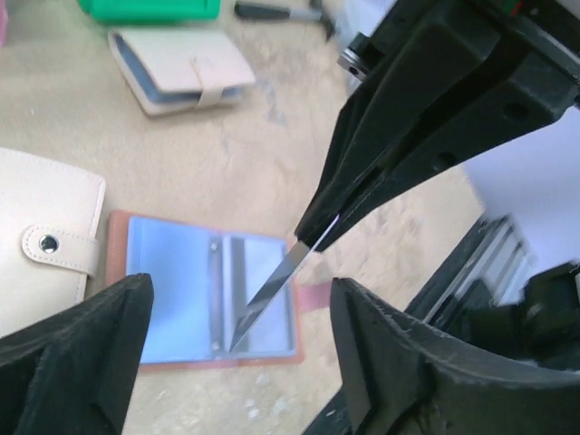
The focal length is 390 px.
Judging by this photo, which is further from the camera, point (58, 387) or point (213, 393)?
point (213, 393)

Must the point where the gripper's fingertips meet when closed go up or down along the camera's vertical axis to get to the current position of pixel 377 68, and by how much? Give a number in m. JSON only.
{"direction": "up", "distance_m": 0.088}

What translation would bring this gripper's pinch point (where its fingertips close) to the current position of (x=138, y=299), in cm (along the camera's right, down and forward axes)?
(-3.3, 0.3, -1.8)

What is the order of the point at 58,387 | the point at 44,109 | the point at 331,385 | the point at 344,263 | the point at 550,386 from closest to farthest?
the point at 550,386
the point at 58,387
the point at 44,109
the point at 331,385
the point at 344,263

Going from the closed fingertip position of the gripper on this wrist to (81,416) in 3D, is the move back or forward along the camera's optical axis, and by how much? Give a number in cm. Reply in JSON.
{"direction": "back", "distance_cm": 6.1}

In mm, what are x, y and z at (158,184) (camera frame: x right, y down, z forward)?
(-101, -25, 291)

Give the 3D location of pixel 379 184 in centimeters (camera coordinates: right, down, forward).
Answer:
(3.8, -1.4, 17.3)

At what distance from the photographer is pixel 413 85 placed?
0.455ft

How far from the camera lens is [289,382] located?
0.31 metres

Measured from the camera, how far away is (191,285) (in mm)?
272

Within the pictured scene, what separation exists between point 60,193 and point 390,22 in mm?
192

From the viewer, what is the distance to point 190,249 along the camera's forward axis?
0.919 feet

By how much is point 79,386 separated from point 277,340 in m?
0.22

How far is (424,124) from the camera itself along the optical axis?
0.15m

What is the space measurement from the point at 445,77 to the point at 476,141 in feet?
0.10

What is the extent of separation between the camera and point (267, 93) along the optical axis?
1.346 ft

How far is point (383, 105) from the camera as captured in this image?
0.15m

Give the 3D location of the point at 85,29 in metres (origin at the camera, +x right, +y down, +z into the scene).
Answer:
(-0.161, -0.148, 0.295)

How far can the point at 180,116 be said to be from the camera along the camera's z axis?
327 mm

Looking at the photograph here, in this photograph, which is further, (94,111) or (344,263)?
(344,263)

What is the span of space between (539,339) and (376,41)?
14.17 inches

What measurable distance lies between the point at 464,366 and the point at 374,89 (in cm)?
13.6

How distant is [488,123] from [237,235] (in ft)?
0.68

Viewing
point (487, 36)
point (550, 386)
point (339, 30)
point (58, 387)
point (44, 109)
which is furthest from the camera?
point (339, 30)

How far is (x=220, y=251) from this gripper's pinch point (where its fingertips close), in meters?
0.15

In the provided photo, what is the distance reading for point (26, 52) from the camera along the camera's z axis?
0.26 m

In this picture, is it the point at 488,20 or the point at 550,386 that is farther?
the point at 488,20
